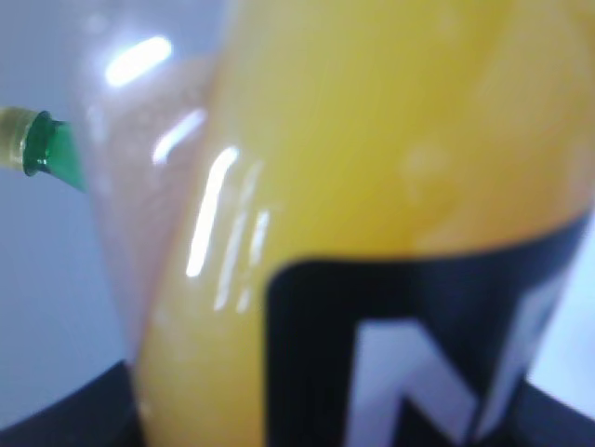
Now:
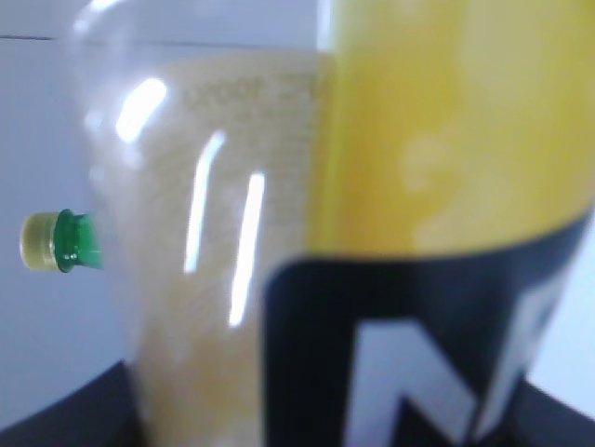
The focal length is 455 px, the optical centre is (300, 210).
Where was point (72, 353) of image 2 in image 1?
[7, 261]
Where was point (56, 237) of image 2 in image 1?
[29, 138]
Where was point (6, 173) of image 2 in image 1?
out of view
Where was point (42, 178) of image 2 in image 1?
[21, 72]
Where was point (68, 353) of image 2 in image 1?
[2, 260]
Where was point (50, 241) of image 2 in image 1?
[22, 140]
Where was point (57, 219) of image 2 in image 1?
[34, 119]
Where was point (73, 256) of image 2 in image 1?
[43, 162]
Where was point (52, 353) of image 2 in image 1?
out of view
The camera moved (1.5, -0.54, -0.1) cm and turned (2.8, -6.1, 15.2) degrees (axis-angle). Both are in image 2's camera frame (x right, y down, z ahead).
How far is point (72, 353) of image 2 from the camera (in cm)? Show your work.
In image 1: (7, 261)
Lens distortion: small
Corrected for the turn = (7, 261) rotated by (-2.8, 6.1, -15.2) degrees = (93, 345)
Disparity in x = 93 - 72 = 21 px
Pixels from centre = 93 - 300 = -207 px
Depth = (focal length * move right - pixels from centre * move ahead) / disparity = (455 * 1.5 - (-207) * (-0.1)) / 21 = (682.5 - 20.7) / 21 = 661.8 / 21 = 31.5 cm
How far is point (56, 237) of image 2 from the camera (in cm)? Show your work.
In image 1: (29, 138)
Lens distortion: small
Corrected for the turn = (29, 138) rotated by (-2.8, 6.1, -15.2) degrees = (85, 227)
Disparity in x = 85 - 56 = 29 px
Pixels from centre = 85 - 300 = -215 px
Depth = (focal length * move right - pixels from centre * move ahead) / disparity = (455 * 1.5 - (-215) * (-0.1)) / 29 = (682.5 - 21.5) / 29 = 661 / 29 = 22.8 cm
